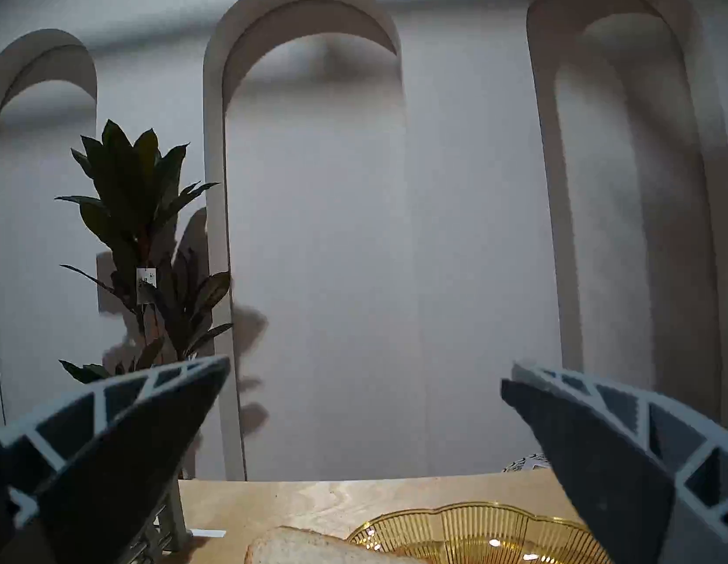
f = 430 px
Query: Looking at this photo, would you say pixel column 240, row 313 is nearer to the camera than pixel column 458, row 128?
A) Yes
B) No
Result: B)
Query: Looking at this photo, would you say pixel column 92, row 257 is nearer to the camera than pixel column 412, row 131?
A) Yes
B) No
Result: B)
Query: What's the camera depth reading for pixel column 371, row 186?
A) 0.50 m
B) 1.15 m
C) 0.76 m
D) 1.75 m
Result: D)
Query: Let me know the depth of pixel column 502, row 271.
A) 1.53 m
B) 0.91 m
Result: A)
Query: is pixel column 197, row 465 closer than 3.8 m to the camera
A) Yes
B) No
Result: A)
